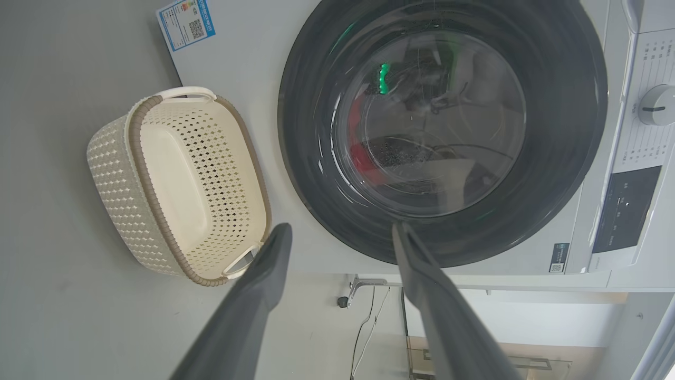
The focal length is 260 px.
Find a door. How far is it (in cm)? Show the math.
Location: (553, 157)
Edge pixels: (279, 133), (601, 133)
Apparent size = 601 - 279 = 322 px
Real size ≈ 45.6 cm
Depth = focal length · real size / apparent size = 260 · 45.6 / 322 = 36.8 cm
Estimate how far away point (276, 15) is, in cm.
38.1
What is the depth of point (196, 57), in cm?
41.8
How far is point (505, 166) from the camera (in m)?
0.42
